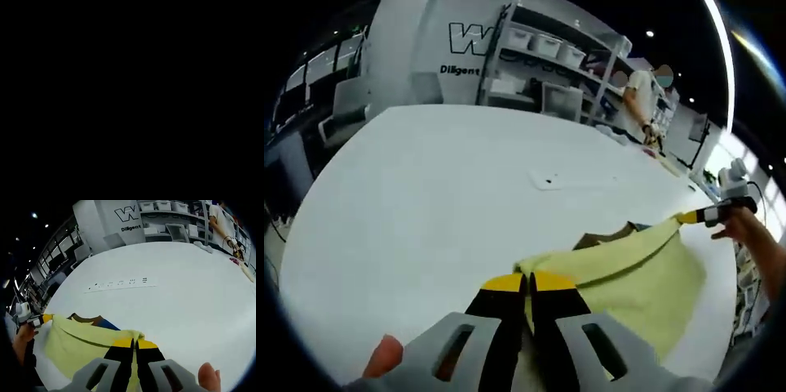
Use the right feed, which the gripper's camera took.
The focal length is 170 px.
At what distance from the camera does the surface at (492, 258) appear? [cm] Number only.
16.4
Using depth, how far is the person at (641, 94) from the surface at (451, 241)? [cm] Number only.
154.9
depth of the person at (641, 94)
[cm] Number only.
99.5
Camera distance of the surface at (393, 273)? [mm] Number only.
112
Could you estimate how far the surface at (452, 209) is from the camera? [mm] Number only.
199
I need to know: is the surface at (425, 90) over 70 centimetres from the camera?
yep
